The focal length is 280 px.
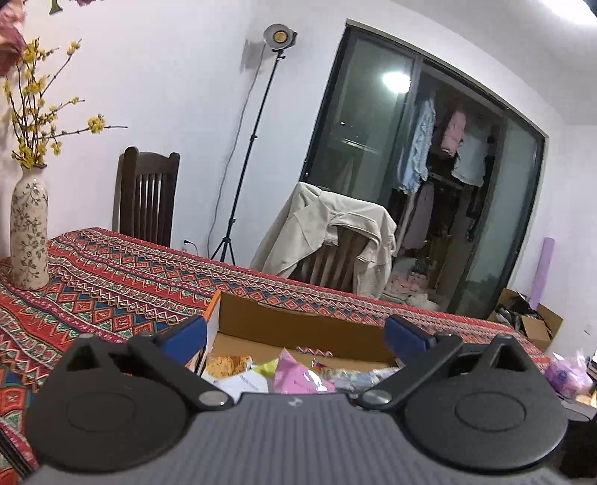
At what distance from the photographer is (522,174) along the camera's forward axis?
202.7cm

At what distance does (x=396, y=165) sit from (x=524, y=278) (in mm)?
1921

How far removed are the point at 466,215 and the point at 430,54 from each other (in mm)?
2499

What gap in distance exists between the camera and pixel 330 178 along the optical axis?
2.061m

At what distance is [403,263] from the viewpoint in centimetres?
371.4

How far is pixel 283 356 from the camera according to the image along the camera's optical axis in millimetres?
266

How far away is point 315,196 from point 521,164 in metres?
2.379

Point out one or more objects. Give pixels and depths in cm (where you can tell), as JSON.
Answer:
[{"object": "cardboard box", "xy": [298, 322], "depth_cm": 39.9}, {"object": "patterned vase", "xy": [29, 231]}, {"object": "beige jacket", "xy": [328, 238], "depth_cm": 121.3}, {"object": "pink packet", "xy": [294, 376], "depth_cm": 24.6}]

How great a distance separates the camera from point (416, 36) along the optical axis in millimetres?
1616

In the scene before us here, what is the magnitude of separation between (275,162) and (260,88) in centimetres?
52.0

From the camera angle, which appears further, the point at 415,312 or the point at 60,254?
the point at 415,312

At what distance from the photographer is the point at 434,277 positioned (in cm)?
375.4

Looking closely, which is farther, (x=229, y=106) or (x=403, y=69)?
(x=403, y=69)

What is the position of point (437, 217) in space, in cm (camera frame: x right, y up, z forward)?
(199.9, 43.6, 358.4)

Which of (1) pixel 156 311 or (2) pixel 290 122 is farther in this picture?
(2) pixel 290 122

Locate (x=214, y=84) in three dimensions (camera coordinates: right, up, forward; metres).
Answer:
(-0.414, 0.830, 1.191)

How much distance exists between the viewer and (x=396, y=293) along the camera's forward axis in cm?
315.0

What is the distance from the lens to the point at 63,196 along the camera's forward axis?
46.9cm
